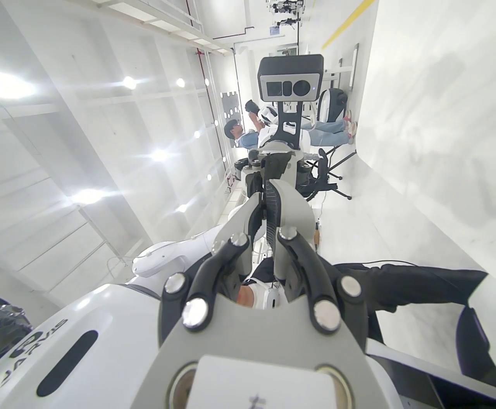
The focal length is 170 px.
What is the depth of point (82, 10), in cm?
299.0
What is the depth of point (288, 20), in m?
4.951
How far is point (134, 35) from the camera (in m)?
3.780
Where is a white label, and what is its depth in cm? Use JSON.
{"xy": [224, 382], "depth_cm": 4.3}
